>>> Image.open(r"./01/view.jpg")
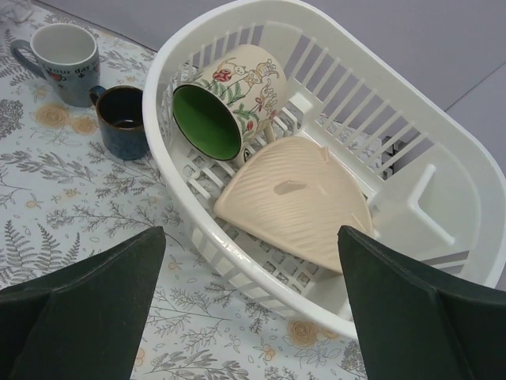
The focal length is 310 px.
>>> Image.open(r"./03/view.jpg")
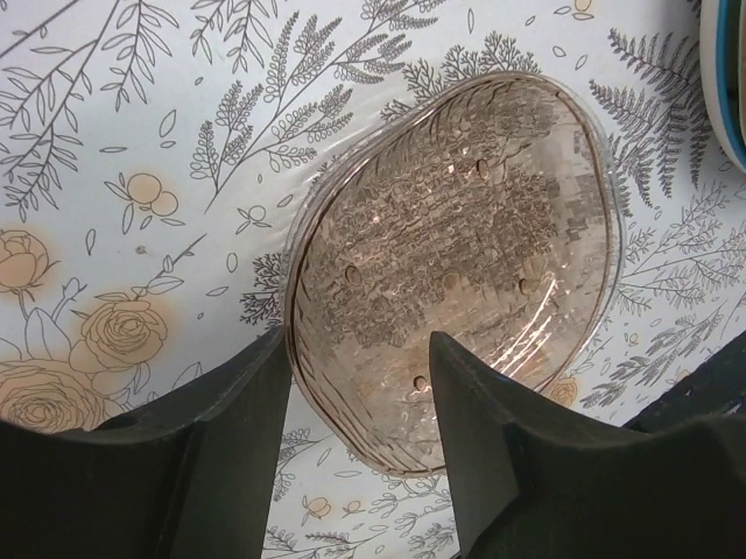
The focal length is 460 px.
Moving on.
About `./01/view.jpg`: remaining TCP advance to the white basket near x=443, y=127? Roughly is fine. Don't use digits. Twenty-four centimetres
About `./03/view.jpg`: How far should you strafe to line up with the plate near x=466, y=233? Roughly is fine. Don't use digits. Right by four centimetres
